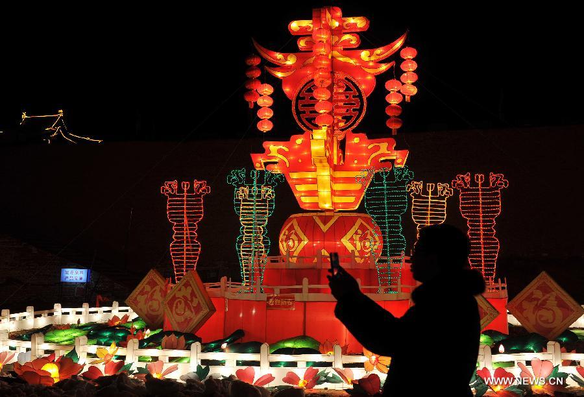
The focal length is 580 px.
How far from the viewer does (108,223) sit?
22.0 metres

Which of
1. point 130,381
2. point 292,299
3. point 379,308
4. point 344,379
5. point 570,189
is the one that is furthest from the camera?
point 570,189

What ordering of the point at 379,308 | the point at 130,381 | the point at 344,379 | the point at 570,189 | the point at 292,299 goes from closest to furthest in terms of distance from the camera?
the point at 379,308 → the point at 130,381 → the point at 344,379 → the point at 292,299 → the point at 570,189

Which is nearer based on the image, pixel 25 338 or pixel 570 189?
pixel 25 338

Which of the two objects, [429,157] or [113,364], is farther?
[429,157]

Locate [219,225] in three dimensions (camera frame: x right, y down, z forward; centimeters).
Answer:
(-269, 99, 2128)

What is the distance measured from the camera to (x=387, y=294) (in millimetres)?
8820

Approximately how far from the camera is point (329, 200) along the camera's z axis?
34.9 feet

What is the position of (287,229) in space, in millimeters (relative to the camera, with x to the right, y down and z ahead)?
(-77, 562, 10547)

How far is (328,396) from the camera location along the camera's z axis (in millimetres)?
6828

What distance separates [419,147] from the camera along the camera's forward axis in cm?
2014

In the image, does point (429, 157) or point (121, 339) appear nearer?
point (121, 339)

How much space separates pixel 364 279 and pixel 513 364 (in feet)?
8.82

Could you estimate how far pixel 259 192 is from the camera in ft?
37.4

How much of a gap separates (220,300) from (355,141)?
3784 millimetres

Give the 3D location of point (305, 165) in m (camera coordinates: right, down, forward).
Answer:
(0.26, -0.62, 10.72)

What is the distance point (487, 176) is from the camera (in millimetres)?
19484

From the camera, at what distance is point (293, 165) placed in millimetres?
10805

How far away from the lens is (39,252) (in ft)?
62.5

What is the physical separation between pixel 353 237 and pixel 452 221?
10026 millimetres

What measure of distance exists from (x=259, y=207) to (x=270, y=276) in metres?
1.54

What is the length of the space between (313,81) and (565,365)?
6265mm

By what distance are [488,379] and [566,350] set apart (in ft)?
9.74
